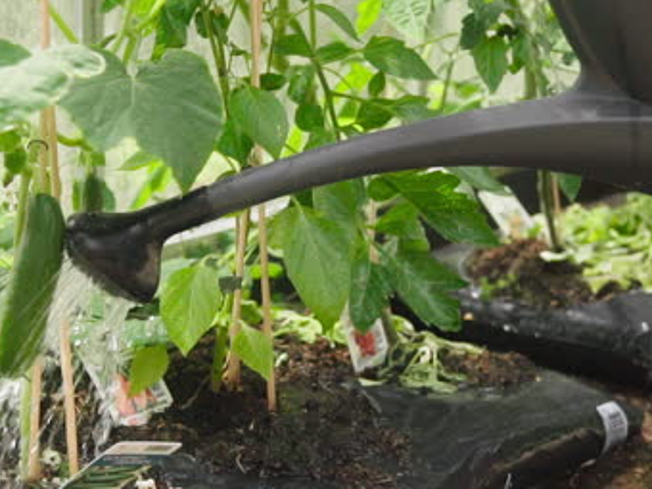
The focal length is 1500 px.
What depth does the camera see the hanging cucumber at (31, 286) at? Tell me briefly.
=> 1.25 m or so.
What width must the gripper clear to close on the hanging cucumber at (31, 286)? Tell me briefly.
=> 0.04 m or so.
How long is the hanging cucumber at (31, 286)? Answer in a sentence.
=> I'd guess 0.15 m.
